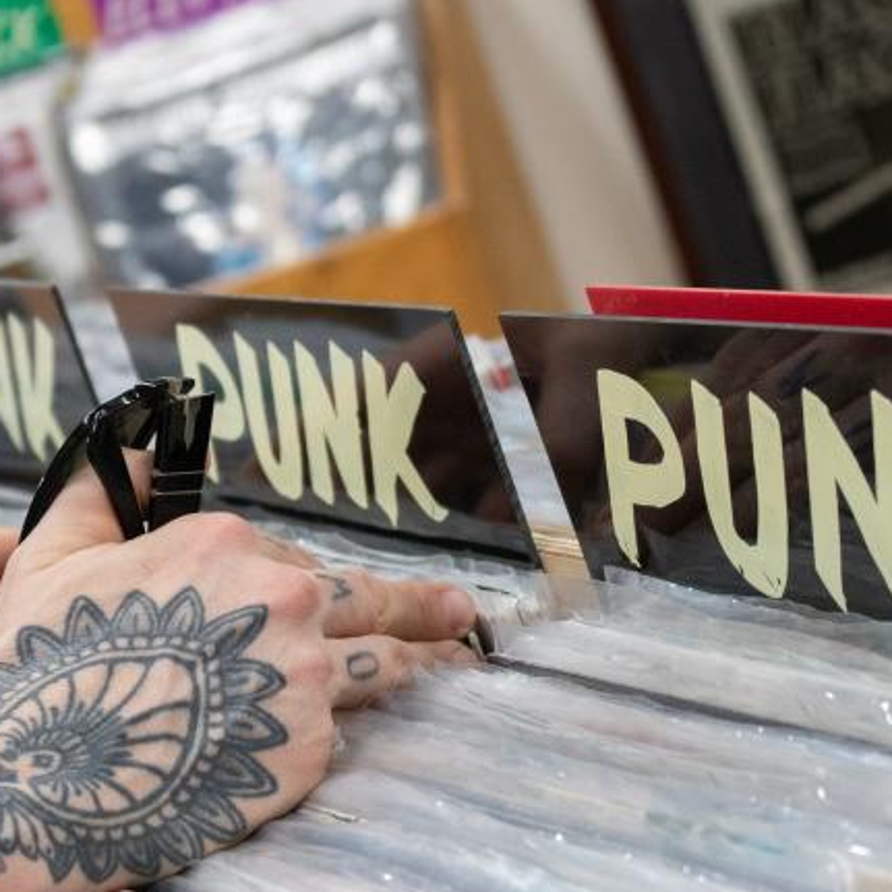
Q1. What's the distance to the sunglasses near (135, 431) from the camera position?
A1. ~1083 millimetres

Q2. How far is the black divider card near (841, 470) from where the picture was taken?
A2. ~941 millimetres

